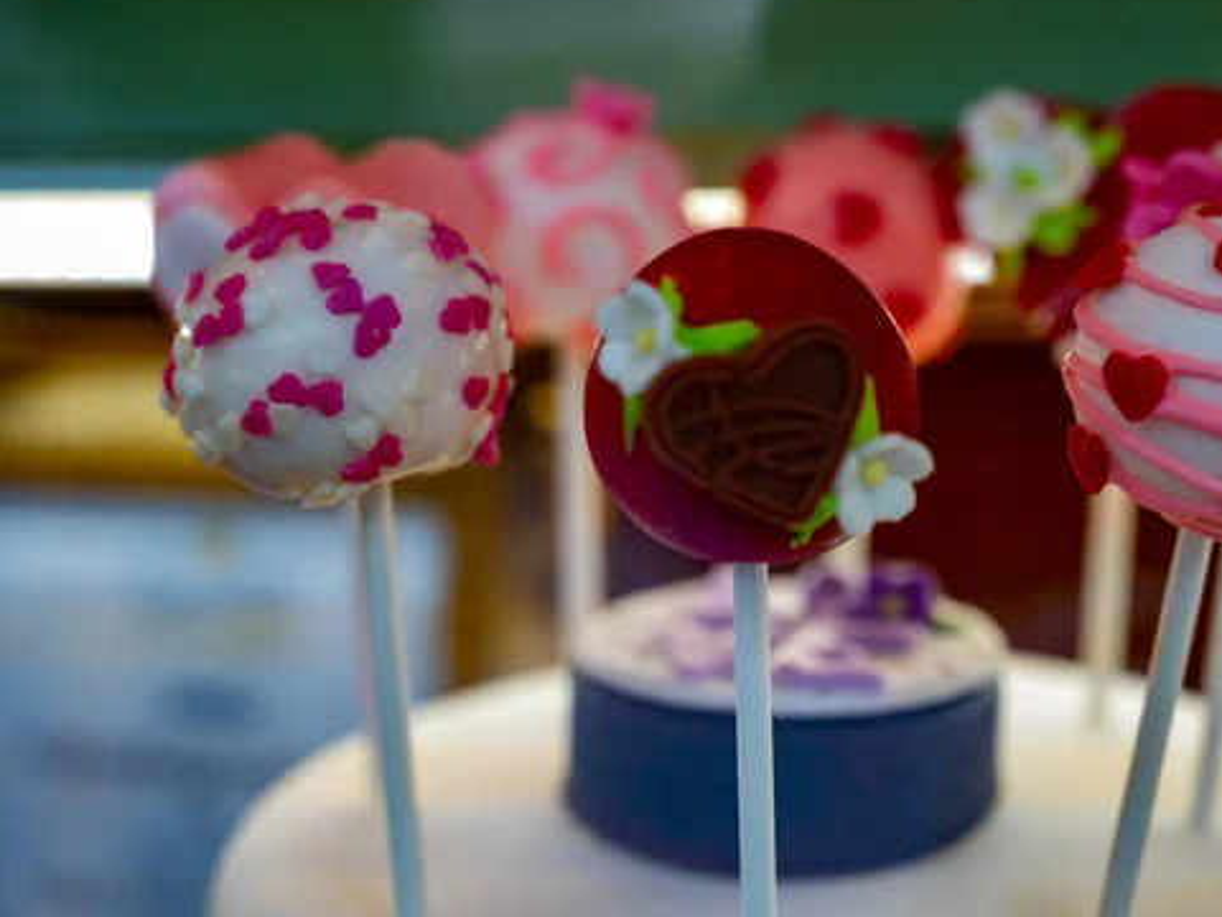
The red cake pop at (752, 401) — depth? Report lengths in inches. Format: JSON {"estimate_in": 10.3}
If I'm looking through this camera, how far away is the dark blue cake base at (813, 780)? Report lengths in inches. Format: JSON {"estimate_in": 13.4}
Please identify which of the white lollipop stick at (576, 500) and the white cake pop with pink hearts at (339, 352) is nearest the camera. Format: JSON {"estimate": "white cake pop with pink hearts"}
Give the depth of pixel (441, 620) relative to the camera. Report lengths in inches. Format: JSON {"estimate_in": 21.4}
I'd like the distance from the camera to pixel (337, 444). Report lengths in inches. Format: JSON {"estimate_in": 11.1}
